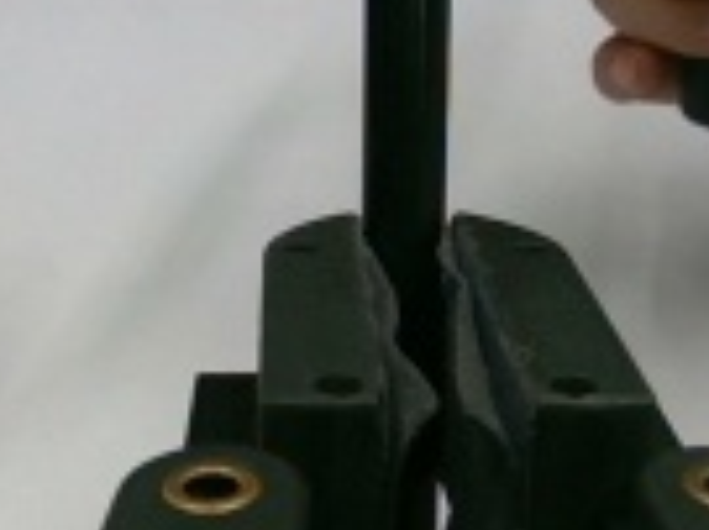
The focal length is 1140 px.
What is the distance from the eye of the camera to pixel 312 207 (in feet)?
1.12

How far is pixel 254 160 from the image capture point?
36.7cm

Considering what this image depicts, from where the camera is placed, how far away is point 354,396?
79mm

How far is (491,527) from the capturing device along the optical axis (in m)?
0.09

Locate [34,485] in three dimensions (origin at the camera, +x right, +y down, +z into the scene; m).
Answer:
(-0.069, 0.047, 0.239)

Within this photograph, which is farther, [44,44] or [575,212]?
[44,44]

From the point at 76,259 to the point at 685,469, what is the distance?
256mm

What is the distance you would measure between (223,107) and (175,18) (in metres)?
0.09

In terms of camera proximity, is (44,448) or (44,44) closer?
(44,448)

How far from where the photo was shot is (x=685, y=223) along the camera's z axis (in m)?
0.35

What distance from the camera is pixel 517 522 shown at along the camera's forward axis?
0.08 metres

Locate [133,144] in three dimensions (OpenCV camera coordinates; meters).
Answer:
(-0.072, -0.039, 0.372)

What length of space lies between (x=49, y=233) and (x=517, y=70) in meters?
0.20

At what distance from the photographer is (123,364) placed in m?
0.28

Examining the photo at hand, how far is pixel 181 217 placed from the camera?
335 mm

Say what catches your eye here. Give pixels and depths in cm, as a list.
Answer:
- brush (401,128): 9.3 cm

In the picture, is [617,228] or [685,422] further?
[617,228]

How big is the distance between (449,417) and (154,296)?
0.21m
